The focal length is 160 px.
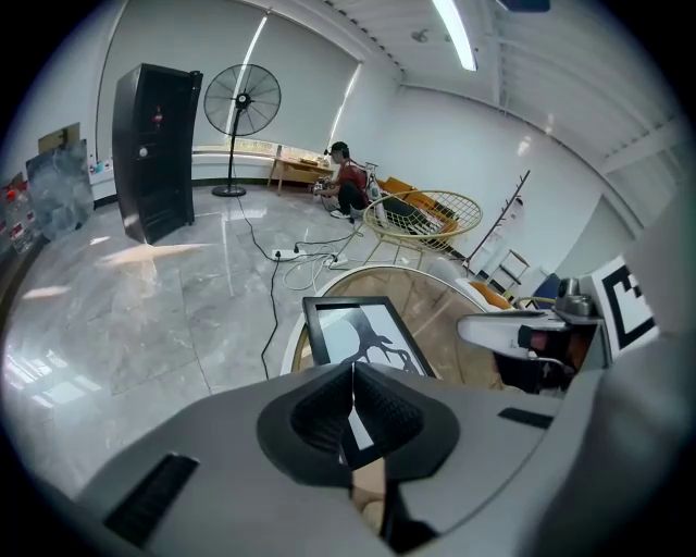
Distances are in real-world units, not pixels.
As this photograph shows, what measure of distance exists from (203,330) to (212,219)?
1029mm

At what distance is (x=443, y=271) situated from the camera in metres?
1.133

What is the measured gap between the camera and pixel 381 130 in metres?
2.653

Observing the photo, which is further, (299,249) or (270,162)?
(270,162)

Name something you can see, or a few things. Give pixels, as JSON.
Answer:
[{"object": "wire chair", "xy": [424, 218]}]

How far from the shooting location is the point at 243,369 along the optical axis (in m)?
0.482

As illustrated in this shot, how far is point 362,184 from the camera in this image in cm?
170.2

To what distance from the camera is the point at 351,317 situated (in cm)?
23.4

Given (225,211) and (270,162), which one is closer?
(225,211)

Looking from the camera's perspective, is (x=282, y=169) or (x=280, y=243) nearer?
(x=280, y=243)

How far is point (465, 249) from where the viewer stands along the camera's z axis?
245.6 centimetres

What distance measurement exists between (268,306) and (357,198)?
5.170ft

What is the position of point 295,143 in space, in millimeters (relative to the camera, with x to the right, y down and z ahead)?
(-864, -2175, 2097)

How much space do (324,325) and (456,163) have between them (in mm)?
3294

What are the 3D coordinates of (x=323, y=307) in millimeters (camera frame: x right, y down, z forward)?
(-37, 39, 227)

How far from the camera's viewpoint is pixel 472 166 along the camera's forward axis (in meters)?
1.974

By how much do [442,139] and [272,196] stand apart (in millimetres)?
2903

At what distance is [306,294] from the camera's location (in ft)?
2.779
